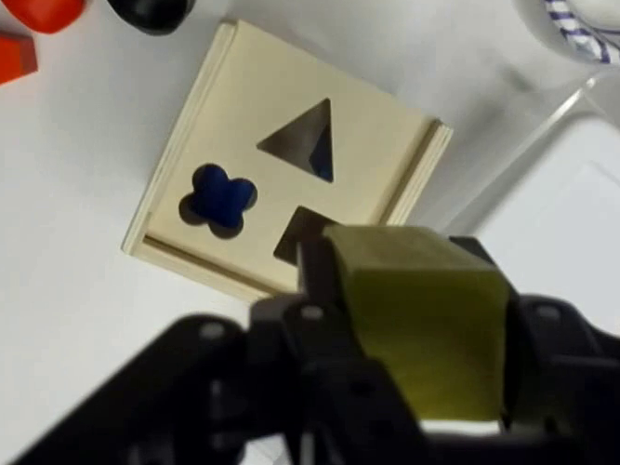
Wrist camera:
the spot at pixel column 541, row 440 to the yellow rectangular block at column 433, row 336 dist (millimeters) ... 39
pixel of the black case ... Not in the image.
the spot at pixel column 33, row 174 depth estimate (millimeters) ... 495
